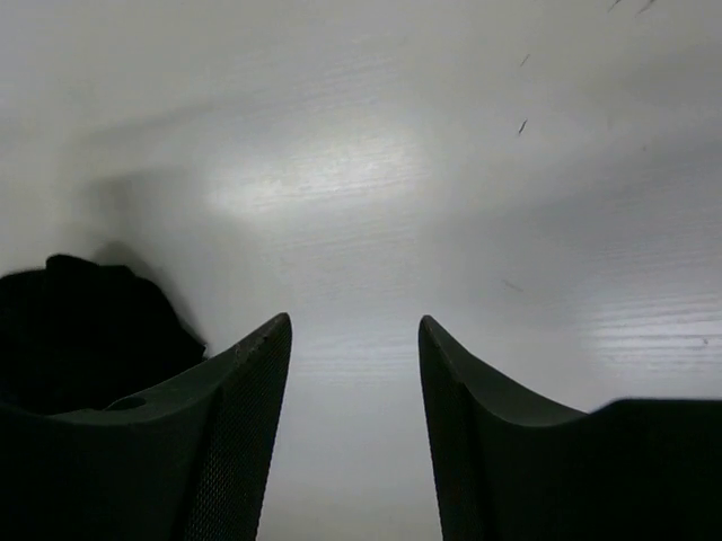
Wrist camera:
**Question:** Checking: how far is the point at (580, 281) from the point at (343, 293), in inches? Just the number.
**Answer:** 6.1

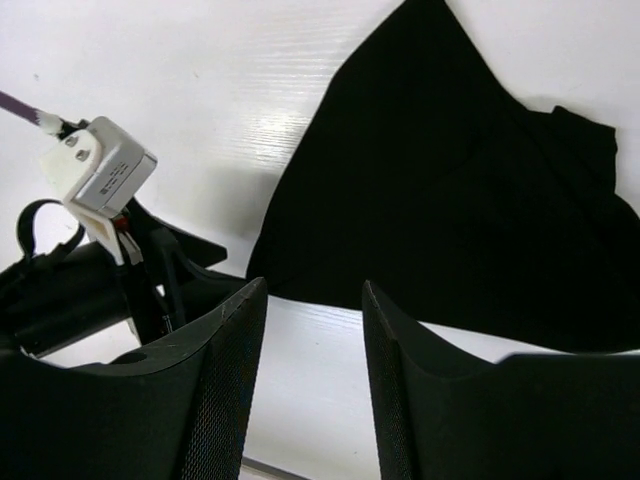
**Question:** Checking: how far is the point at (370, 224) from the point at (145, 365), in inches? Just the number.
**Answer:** 10.6

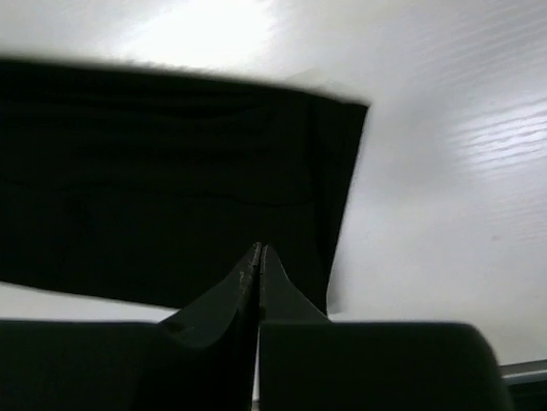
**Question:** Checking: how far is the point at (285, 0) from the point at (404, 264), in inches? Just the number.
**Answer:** 7.2

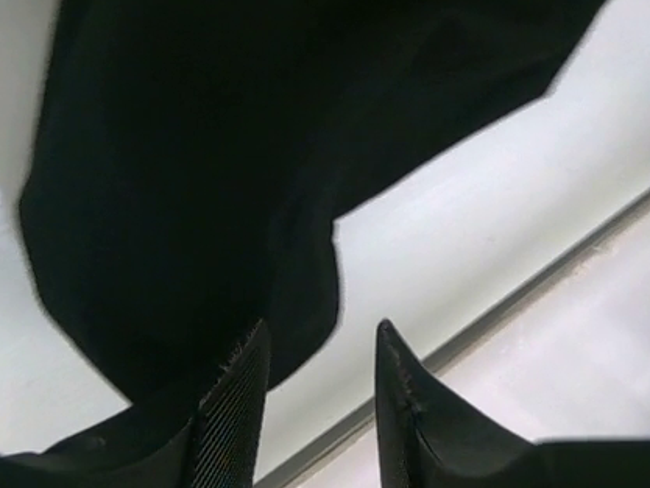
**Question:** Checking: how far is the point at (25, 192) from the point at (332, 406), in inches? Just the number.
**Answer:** 7.5

